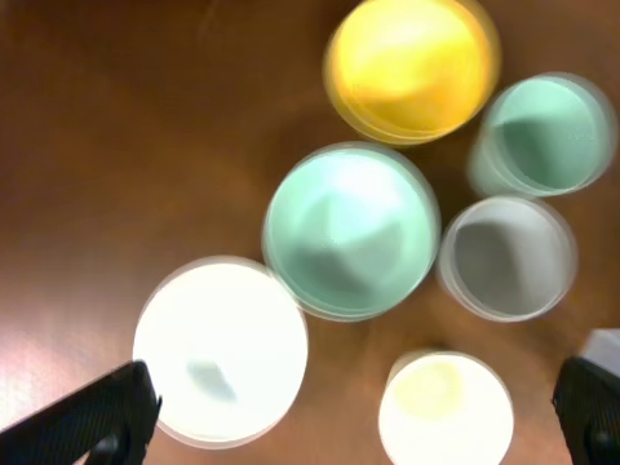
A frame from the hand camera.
Is the Euclidean distance from the gripper fingertips to the container at (509, 249) at most 0.1 m? True or false? False
Direction check: does moving the green cup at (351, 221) to the container at (509, 249) mean going left or right in the image? Right
